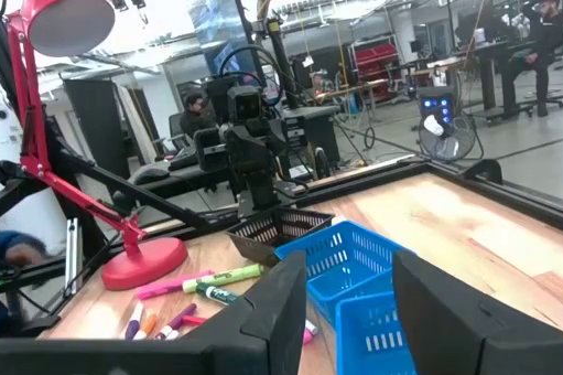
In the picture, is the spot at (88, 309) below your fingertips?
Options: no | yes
yes
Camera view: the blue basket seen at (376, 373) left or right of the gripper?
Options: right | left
right
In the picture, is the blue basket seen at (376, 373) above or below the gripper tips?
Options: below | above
below
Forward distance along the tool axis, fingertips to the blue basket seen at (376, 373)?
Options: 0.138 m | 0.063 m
0.138 m
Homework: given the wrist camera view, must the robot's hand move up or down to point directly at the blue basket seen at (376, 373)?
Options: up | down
down
